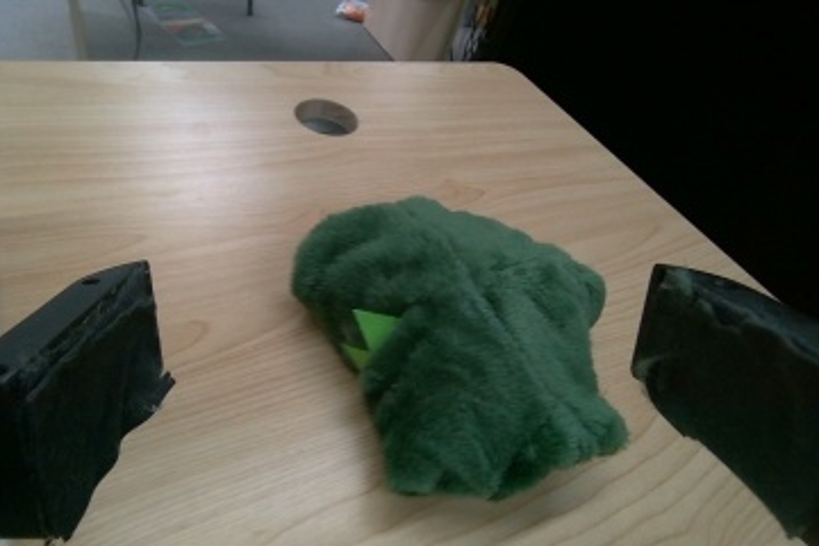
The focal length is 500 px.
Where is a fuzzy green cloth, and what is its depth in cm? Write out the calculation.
Pixel: (453, 305)
Opposite edges: (411, 199), (530, 485)
Size in the image = sqrt((530 - 411)**2 + (485 - 199)**2) = 310 px
True size ~ 13.5 cm
Distance = focal length * true size / size in the image = 500 * 13.5 / 310 = 21.8 cm
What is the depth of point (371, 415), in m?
0.22
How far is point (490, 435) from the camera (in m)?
0.18
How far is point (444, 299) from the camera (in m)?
0.20
